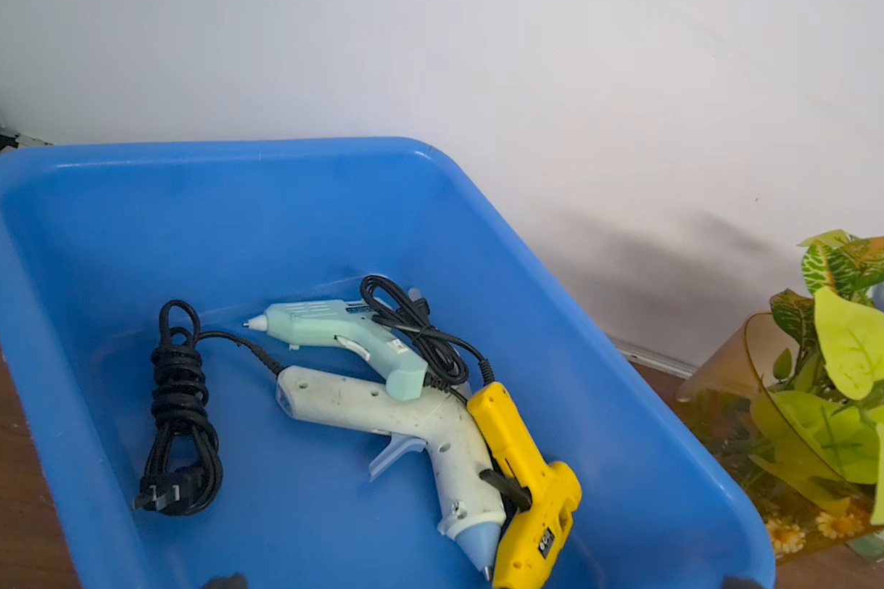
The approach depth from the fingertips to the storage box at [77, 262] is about 203mm.
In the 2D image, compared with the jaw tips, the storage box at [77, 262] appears higher.
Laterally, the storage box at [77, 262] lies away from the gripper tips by 230mm to the left.
